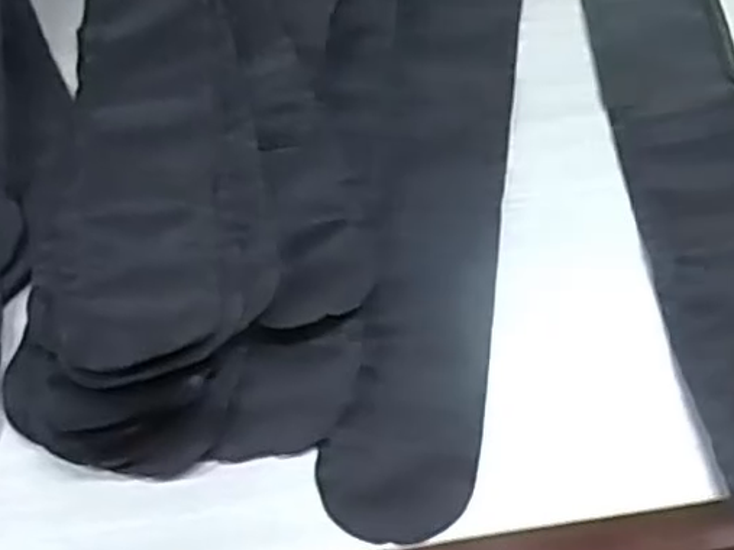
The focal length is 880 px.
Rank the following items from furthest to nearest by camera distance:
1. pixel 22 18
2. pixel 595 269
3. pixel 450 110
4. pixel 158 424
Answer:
pixel 22 18
pixel 450 110
pixel 595 269
pixel 158 424

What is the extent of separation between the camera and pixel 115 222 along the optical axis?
1.275 feet

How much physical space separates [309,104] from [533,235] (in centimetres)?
12.3

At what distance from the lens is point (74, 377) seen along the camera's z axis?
36.6 centimetres

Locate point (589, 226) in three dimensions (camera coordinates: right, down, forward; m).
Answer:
(0.106, -0.023, 0.409)

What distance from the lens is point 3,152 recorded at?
43.8 cm

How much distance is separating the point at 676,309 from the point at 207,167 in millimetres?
217

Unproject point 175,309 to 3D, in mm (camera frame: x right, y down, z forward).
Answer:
(-79, 14, 374)

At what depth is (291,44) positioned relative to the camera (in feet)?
1.442

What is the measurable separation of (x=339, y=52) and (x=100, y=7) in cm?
13.6

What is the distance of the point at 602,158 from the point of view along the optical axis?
426 mm

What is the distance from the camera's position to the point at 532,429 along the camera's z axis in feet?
1.206

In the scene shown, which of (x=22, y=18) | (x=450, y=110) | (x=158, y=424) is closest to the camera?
(x=158, y=424)

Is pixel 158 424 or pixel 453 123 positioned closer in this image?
pixel 158 424

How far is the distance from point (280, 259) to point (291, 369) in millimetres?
47

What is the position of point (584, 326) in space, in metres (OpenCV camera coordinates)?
(0.098, 0.023, 0.387)

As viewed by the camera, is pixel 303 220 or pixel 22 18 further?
pixel 22 18

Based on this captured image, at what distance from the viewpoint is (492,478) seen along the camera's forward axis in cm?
35.7

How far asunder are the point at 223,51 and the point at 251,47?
0.044ft

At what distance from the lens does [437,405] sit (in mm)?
369

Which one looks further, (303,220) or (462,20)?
(462,20)

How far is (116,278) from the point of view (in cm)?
38.3

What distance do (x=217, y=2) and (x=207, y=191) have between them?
0.118 metres
